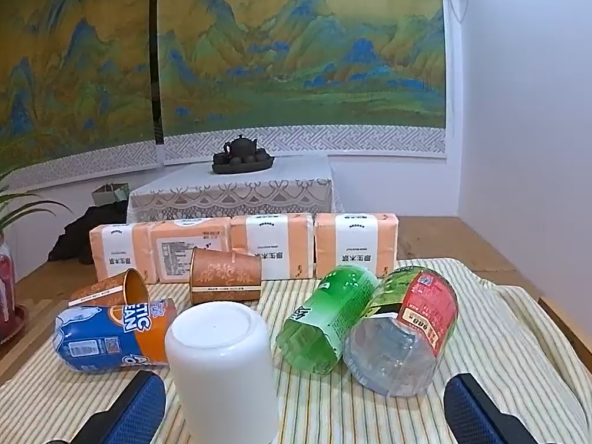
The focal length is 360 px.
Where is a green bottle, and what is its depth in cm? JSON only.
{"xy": [328, 318], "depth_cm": 31.4}
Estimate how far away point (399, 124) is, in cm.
170.2
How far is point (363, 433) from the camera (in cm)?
26.0
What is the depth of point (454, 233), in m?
1.647
